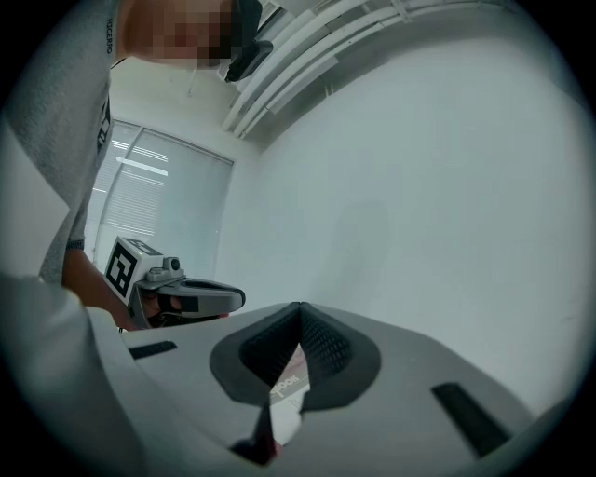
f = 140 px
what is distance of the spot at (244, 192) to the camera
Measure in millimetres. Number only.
1463
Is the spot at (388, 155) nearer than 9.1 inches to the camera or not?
no
